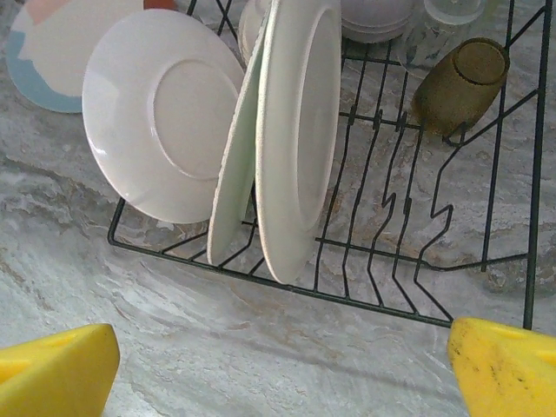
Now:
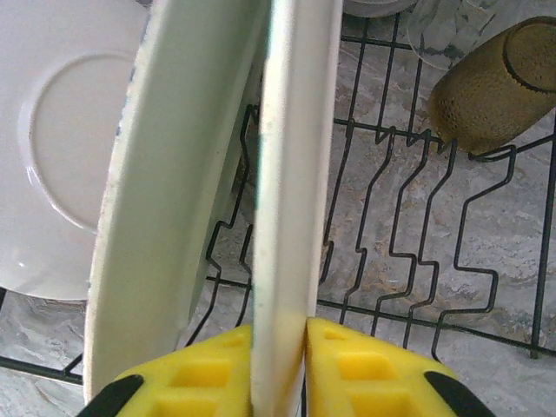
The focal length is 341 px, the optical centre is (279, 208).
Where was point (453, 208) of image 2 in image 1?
[433, 180]
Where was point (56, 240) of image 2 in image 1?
[158, 171]
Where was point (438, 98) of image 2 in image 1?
[417, 97]
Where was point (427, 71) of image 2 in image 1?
[412, 80]
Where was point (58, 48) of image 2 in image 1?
[170, 53]
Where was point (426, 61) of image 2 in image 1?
[411, 73]
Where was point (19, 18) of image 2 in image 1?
[153, 36]
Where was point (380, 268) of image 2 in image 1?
[376, 223]
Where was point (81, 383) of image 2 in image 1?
[171, 259]
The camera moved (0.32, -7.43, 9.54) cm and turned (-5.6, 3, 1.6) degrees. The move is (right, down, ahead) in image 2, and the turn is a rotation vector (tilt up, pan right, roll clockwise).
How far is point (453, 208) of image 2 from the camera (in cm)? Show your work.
Match in image 1: (433, 180)
Lens distortion: small
Without the rotation = (433, 180) rotated by (5.6, -3, -1.6) degrees = (413, 143)
Parallax in y = 143 - 208 = -65 px
Pixels from centre = 143 - 208 = -65 px
Depth = (focal length * move down - pixels from centre * move ahead) / parallax = (341 * (-7.43) - (-65) * 9.54) / (-65) = (-2533.63 - (-620.1)) / (-65) = -1913.53 / (-65) = 29.4 cm
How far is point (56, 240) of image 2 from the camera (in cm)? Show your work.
Match in image 1: (158, 171)
Lens distortion: small
Without the rotation = (158, 171) rotated by (5.6, -3, -1.6) degrees = (134, 139)
Parallax in y = 139 - 240 = -101 px
Pixels from centre = 139 - 208 = -69 px
Depth = (focal length * move down - pixels from centre * move ahead) / parallax = (341 * (-7.43) - (-69) * 9.54) / (-101) = (-2533.63 - (-658.26)) / (-101) = -1875.37 / (-101) = 18.6 cm
